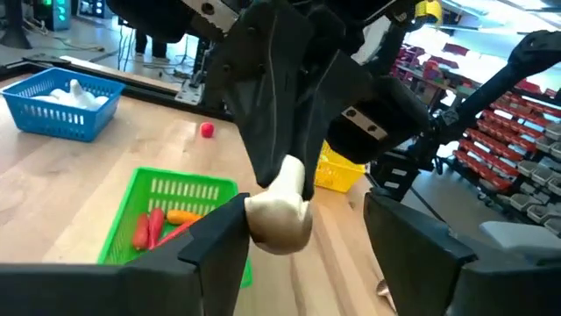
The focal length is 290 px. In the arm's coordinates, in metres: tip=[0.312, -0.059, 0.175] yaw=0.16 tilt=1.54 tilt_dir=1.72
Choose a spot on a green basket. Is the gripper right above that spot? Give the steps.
Green basket: at (168, 190)
Where the gripper would land: (309, 210)
Gap right in the image ~ -0.107 m
Gap up in the image ~ 0.195 m
Image right, in the arm's axes = (cos(yaw), sin(yaw)) = (cos(0.16), sin(0.16)) = (0.987, 0.159)
Image up, in the arm's axes = (-sin(yaw), cos(yaw)) = (-0.159, 0.987)
Move = gap right * image right + gap up * image up = -0.107 * (0.987, 0.159) + 0.195 * (-0.159, 0.987) = (-0.137, 0.175) m
Goal = tip + move = (0.312, -0.059) + (-0.137, 0.175) = (0.175, 0.116) m
Length of the move = sqrt((-0.137)**2 + 0.175**2) = 0.222 m
Lined up (within 0.02 m)? 0.222 >= 0.02, so no
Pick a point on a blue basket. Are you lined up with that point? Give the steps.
Blue basket: at (44, 118)
Where the gripper would land: (309, 210)
Gap right in the image ~ -0.314 m
Gap up in the image ~ 0.284 m
Image right, in the arm's axes = (cos(yaw), sin(yaw)) = (cos(0.16), sin(0.16)) = (0.987, 0.159)
Image up, in the arm's axes = (-sin(yaw), cos(yaw)) = (-0.159, 0.987)
Move = gap right * image right + gap up * image up = -0.314 * (0.987, 0.159) + 0.284 * (-0.159, 0.987) = (-0.355, 0.230) m
Goal = tip + move = (0.312, -0.059) + (-0.355, 0.230) = (-0.043, 0.171) m
Length of the move = sqrt((-0.355)**2 + 0.230**2) = 0.423 m
Lined up (within 0.02 m)? 0.423 >= 0.02, so no
